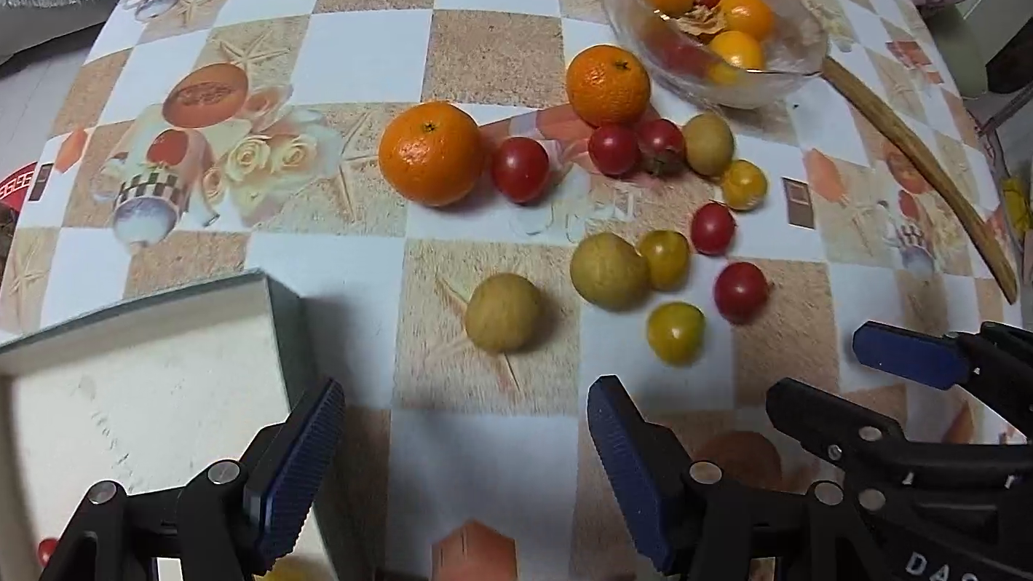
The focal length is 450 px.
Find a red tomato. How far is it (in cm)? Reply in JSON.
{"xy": [520, 167], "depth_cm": 15.9}
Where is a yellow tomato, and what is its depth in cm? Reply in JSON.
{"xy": [747, 13], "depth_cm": 17.3}
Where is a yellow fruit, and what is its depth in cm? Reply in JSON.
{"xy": [743, 184], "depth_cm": 15.9}
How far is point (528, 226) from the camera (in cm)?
17.1
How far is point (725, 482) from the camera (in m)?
0.07
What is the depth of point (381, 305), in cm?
16.2
